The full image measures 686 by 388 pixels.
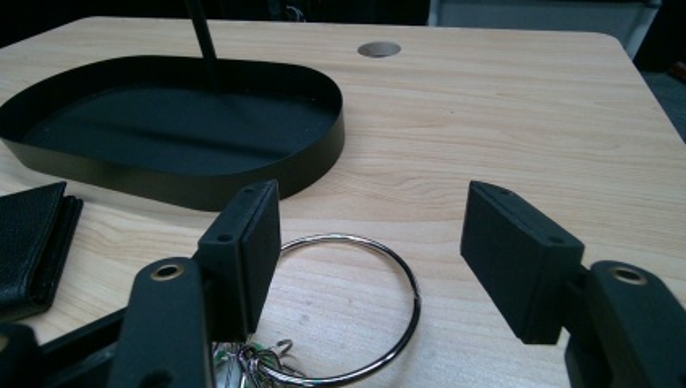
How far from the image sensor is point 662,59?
65.25 inches

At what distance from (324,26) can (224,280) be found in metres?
0.481

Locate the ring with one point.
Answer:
[416,303]

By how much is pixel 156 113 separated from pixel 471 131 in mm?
278

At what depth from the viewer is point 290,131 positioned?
0.282 metres

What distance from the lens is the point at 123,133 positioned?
0.303m

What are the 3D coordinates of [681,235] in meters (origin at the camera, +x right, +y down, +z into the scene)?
(0.180, 0.022, 0.185)

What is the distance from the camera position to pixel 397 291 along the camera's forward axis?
0.565 ft

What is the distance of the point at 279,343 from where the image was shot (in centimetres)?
15.5

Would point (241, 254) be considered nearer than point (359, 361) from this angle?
Yes

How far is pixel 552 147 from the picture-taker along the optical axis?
248 mm

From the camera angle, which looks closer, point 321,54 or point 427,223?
point 427,223

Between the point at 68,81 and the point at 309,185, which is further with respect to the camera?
the point at 68,81

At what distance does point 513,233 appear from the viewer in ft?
0.257

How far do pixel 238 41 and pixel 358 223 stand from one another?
0.366 meters

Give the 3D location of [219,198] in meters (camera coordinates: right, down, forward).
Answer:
(-0.075, 0.003, 0.214)

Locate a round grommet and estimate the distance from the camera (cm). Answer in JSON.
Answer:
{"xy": [381, 49], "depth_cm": 40.5}

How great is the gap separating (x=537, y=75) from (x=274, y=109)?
0.821 feet

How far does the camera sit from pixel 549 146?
0.817 ft
